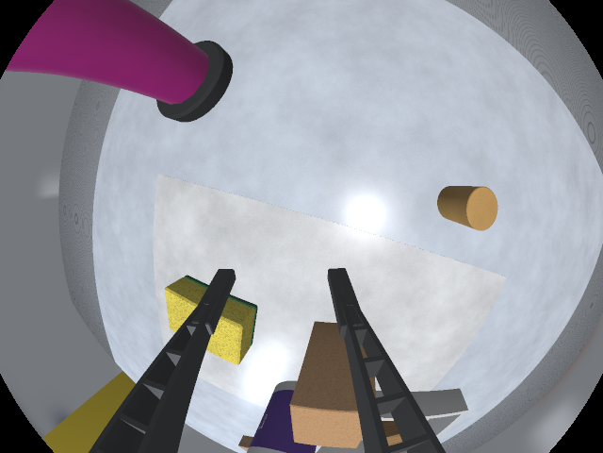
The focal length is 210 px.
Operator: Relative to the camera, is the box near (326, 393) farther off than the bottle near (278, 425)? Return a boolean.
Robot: false
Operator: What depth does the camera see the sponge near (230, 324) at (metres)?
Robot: Somewhere near 0.156 m.
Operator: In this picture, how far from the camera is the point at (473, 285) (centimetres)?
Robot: I'd estimate 14.2 cm.
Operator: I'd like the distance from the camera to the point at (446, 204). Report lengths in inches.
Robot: The point at (446, 204) sits about 4.9 in away.
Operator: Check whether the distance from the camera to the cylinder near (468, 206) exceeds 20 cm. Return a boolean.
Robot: false
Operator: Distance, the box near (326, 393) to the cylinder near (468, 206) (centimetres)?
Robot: Best guess: 14.1 cm.
